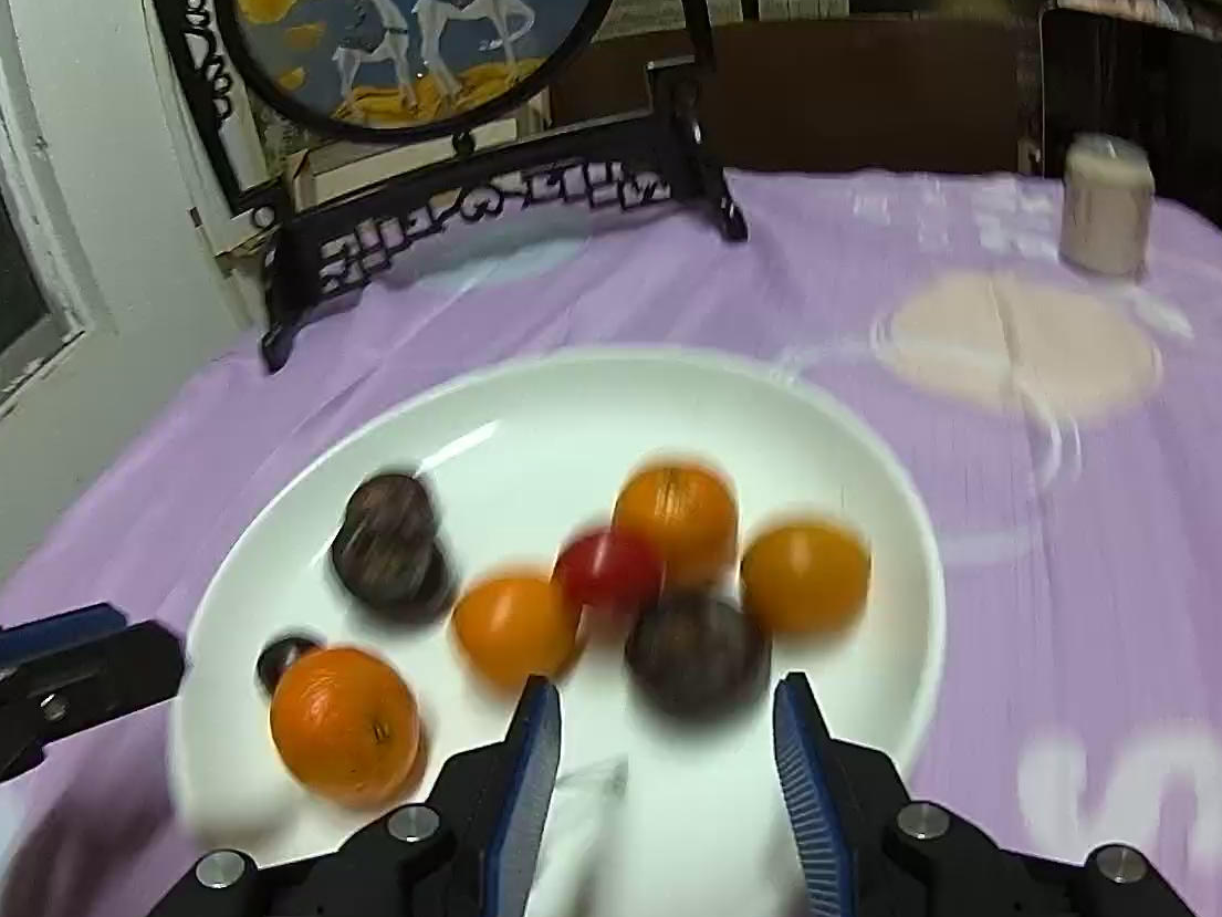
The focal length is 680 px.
Q1. To bring the orange at (346, 730) into the middle of the view after focusing on the red tomato at (604, 565), should I tell the operator to pan left or right?
A1. left

Q2. If the robot visits the red tomato at (604, 565) first and then the orange at (346, 730), which way does it travel between them, right or left?
A2. left

